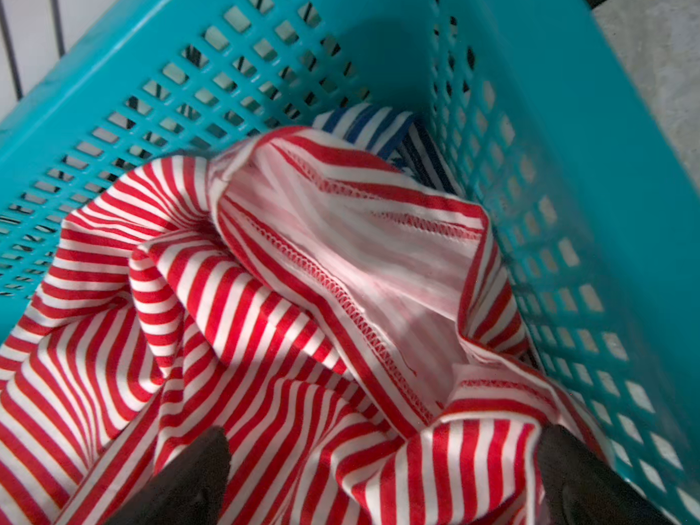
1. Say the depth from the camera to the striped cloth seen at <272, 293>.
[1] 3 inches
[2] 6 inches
[2] 6 inches
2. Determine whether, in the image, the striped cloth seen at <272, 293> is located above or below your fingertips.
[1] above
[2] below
[1] above
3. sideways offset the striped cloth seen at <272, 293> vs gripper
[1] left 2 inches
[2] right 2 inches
[1] left 2 inches
